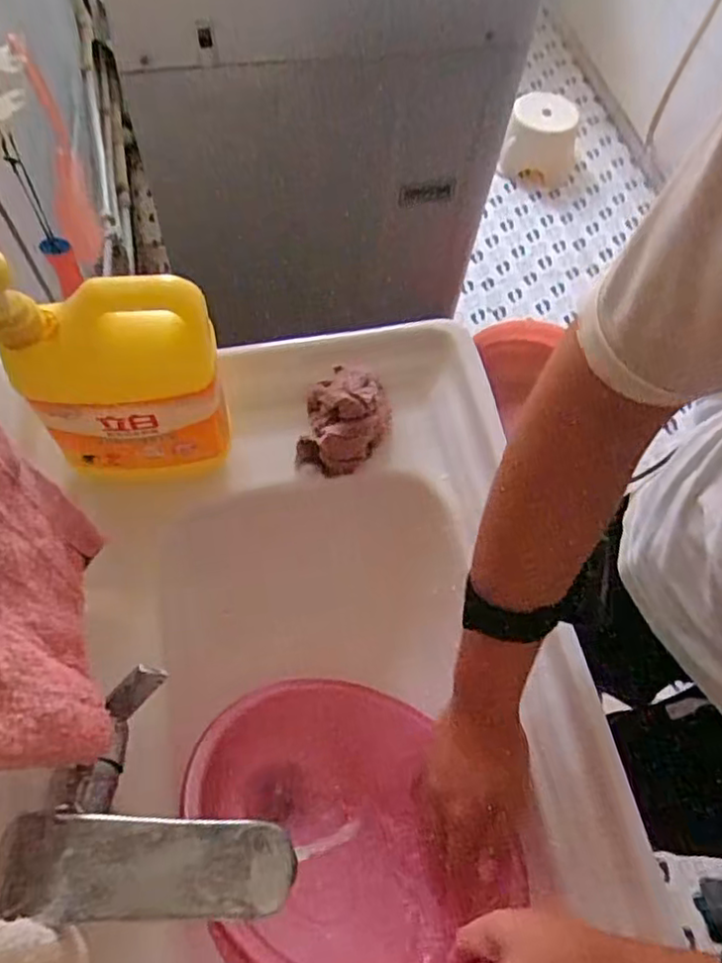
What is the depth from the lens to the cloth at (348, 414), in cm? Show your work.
Edges: (339, 365), (339, 476)
True span across the line of sight: about 10.8 cm
Span in pixels = 476 - 365 = 111 px
Focal length: about 650 px
Distance from the camera = focal length * true span / span in pixels = 650 * 10.8 / 111 = 63.2 cm
